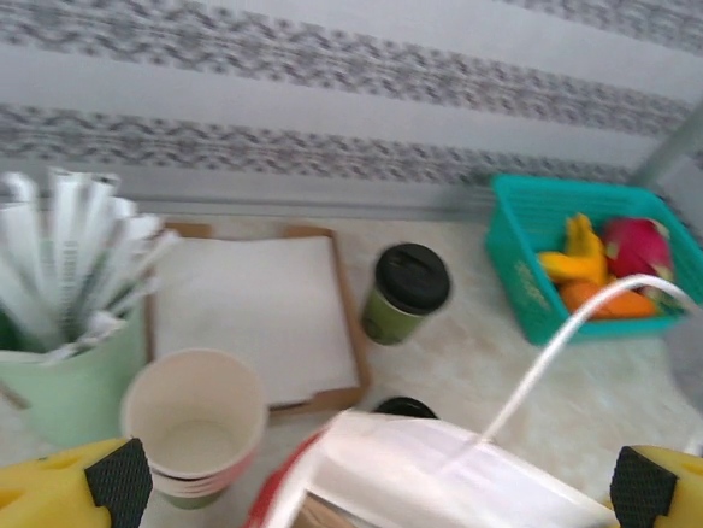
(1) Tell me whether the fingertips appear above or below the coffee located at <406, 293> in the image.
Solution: below
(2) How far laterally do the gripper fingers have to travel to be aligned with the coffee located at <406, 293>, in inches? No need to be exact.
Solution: 1 inch to the right
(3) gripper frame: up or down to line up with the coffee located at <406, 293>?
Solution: down
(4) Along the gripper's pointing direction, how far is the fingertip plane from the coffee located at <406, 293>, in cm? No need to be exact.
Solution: 36 centimetres
